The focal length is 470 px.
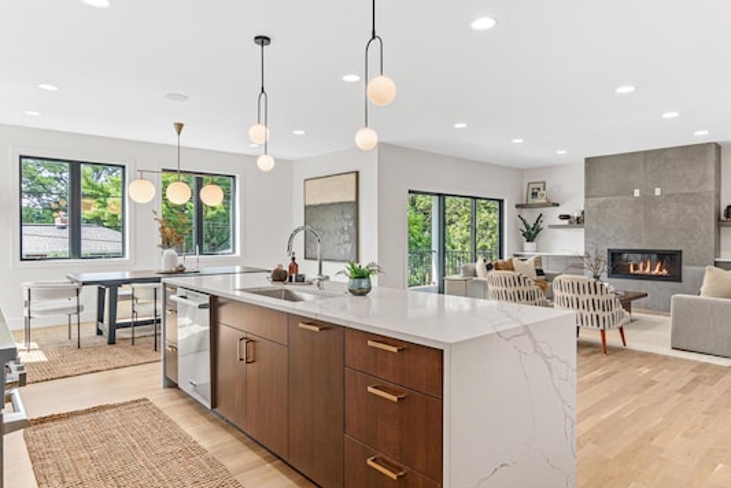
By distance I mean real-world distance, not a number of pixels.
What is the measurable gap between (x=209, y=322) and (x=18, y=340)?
3817 millimetres

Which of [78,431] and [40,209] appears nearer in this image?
[78,431]

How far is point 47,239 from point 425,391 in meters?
6.31

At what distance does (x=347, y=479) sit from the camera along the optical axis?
6.40 feet

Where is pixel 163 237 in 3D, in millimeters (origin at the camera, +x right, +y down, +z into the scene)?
(-2411, -72, 5647)

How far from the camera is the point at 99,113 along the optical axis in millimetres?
5195

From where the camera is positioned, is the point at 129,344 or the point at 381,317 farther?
the point at 129,344

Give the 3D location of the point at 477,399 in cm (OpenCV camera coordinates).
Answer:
(38, 53, 160)

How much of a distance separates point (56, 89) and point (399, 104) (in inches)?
129

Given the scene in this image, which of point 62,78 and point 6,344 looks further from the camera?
point 62,78

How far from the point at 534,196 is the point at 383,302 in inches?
305

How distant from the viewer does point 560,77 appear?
4.09 m

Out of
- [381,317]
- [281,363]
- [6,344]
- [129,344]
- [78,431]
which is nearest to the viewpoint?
[6,344]

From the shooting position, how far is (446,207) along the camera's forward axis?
27.1ft

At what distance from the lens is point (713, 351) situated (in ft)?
14.8

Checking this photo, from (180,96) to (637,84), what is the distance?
4.25 metres

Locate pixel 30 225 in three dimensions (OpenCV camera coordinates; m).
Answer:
(-4.26, -0.23, 6.02)

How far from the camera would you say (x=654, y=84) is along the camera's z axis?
4242 millimetres

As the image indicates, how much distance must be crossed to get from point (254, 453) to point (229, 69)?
2.92m

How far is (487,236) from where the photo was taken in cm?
919

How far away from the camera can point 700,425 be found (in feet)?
9.54

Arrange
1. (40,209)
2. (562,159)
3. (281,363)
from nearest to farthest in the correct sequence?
1. (281,363)
2. (40,209)
3. (562,159)

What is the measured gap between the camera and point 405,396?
167cm
